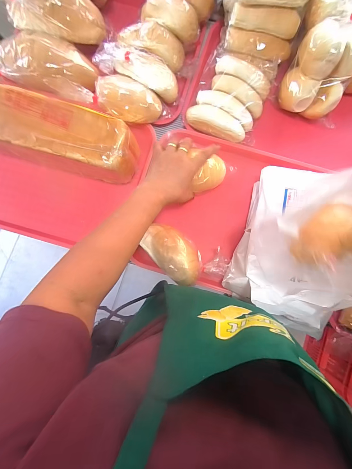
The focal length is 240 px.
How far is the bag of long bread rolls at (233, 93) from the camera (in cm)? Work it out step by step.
Endpoints: (252, 63), (209, 135)
True size ≈ 17.5 cm
Size in pixels = √((252 − 209)² + (135 − 63)²) = 84 px
Depth = focal length × true size ÷ size in pixels = 240 × 17.5 ÷ 84 = 50.0 cm
